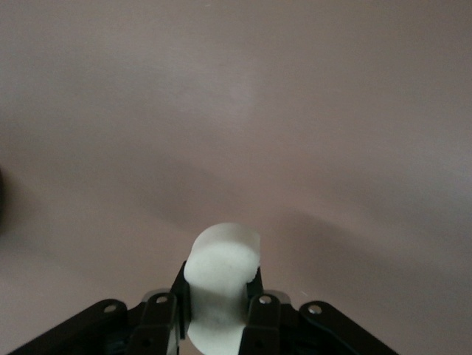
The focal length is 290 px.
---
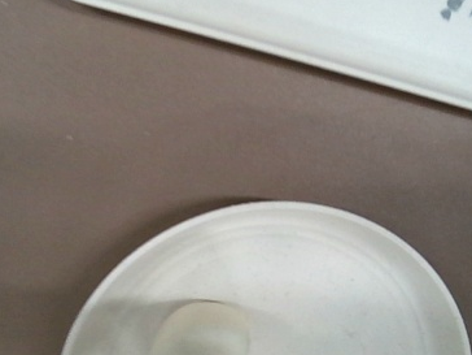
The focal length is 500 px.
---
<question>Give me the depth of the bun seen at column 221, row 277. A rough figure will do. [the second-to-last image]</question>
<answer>13 cm</answer>
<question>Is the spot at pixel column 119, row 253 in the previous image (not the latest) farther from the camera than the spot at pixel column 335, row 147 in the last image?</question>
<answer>yes</answer>
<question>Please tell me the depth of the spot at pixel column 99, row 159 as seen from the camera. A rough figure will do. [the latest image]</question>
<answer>23 cm</answer>
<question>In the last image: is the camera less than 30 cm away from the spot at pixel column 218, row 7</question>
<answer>yes</answer>
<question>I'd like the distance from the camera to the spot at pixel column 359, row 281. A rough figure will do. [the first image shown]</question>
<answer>26 cm</answer>
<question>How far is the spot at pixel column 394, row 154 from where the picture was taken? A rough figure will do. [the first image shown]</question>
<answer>24 cm</answer>
